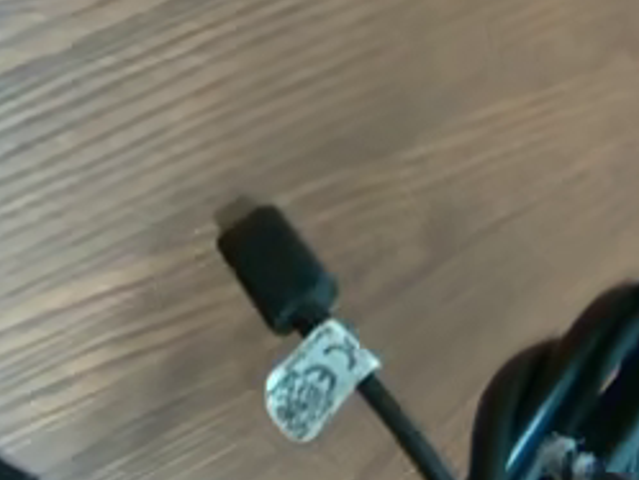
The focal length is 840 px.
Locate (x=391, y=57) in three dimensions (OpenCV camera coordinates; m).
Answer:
(0.041, -0.107, 0.491)

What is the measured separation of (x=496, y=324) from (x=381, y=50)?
198 millimetres

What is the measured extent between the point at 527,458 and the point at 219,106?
0.933 feet

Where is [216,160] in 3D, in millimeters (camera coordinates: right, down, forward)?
(-52, -40, 410)

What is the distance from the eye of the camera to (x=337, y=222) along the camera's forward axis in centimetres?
46.4

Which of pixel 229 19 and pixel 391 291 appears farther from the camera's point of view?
pixel 391 291

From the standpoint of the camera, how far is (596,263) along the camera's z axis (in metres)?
0.639

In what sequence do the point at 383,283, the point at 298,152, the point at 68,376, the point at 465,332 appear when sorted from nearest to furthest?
1. the point at 68,376
2. the point at 298,152
3. the point at 383,283
4. the point at 465,332

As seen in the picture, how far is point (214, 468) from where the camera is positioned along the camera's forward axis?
1.357 ft

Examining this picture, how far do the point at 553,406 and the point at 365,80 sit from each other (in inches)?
13.13

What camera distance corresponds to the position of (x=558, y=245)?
0.606 m

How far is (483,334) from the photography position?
1.812ft

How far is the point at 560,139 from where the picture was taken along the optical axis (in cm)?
60.7

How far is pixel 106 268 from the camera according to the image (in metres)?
0.371

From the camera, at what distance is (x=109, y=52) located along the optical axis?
369 millimetres

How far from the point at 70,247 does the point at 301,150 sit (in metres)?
0.141

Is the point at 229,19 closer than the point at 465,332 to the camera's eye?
Yes

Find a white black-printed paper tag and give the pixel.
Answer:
(319, 378)
